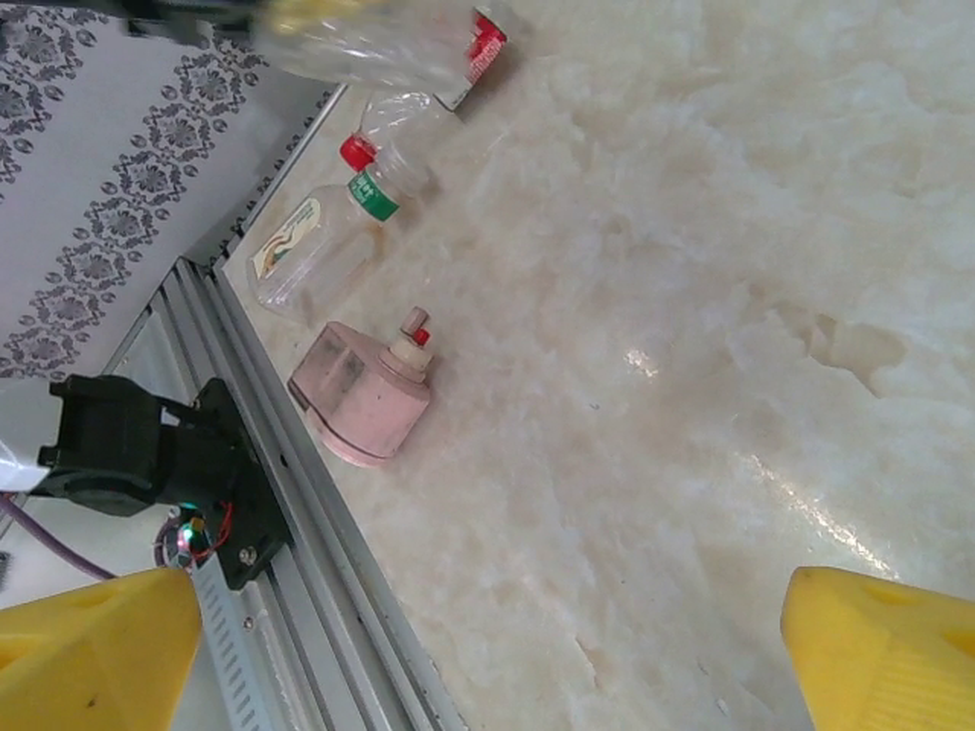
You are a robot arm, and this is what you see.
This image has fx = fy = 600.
Prompt: how far ahead of the gripper tips is the red cap @ (357, 151) along its axis
Response: Roughly 43.5 centimetres.

Prompt: What is the two-direction offset between the gripper axis and the red cap @ (357, 151)?
Response: 10.3 centimetres left and 2.4 centimetres up in the gripper's own frame.

